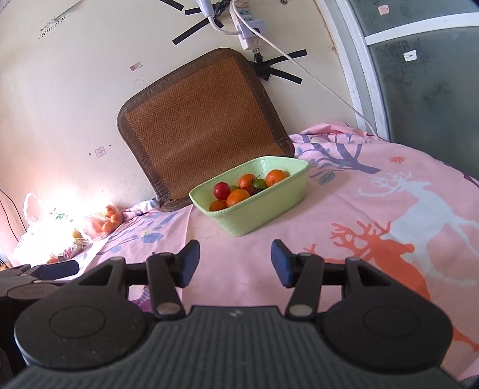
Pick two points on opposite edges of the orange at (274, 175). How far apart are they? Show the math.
Real size ≈ 3.5 cm
Endpoints: (265, 181), (283, 171)
Size in pixels = sqrt((283 - 265)^2 + (181 - 171)^2) = 21 px
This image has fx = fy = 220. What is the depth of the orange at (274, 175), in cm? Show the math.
Distance from the camera = focal length * real size / size in pixels = 220 * 3.5 / 21 = 36.7 cm
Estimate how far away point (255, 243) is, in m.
0.279
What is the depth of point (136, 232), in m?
0.468
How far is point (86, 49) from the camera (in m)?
0.440
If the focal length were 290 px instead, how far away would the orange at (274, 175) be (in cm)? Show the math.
Distance from the camera = focal length * real size / size in pixels = 290 * 3.5 / 21 = 48.3 cm
